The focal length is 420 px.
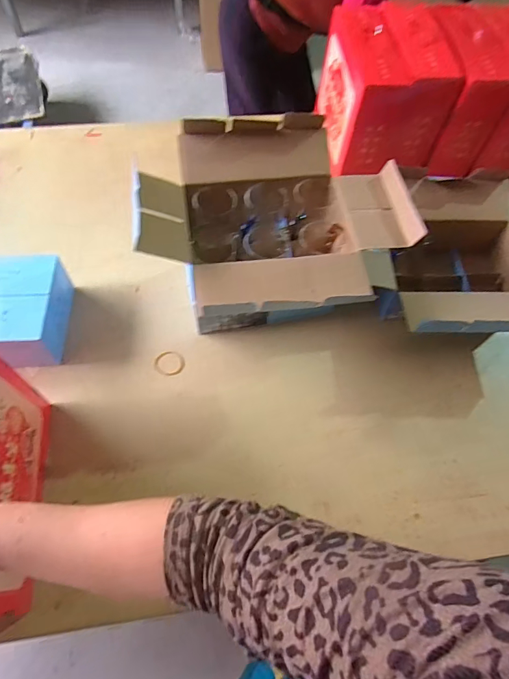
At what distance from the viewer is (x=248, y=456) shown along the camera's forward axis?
0.773 m

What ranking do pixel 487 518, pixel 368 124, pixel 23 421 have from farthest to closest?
1. pixel 368 124
2. pixel 487 518
3. pixel 23 421

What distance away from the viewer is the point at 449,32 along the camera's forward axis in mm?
998

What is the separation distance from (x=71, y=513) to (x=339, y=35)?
117.9 cm

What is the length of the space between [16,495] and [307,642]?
1.806ft

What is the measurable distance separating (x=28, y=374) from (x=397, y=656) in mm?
815

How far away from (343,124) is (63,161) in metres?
0.729

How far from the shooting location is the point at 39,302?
77.5 cm

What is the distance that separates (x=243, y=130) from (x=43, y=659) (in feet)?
4.754

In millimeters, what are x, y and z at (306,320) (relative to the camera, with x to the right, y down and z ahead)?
(113, -42, 915)

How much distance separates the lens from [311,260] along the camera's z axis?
0.679 meters

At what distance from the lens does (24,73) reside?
197.8 cm

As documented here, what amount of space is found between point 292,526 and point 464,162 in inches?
43.76

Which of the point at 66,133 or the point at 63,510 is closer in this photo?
the point at 63,510

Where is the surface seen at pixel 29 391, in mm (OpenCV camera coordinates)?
(-392, 91, 720)

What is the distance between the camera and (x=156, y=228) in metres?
0.775

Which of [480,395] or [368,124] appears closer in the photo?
[480,395]

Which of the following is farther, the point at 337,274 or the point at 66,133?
the point at 66,133

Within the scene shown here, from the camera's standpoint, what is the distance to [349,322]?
89.2 centimetres

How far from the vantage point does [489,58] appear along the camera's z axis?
0.957 metres

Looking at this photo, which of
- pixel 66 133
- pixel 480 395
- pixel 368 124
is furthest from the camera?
pixel 66 133

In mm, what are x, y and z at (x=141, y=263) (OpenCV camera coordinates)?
(-255, -172, 932)

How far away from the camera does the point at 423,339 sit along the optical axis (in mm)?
851
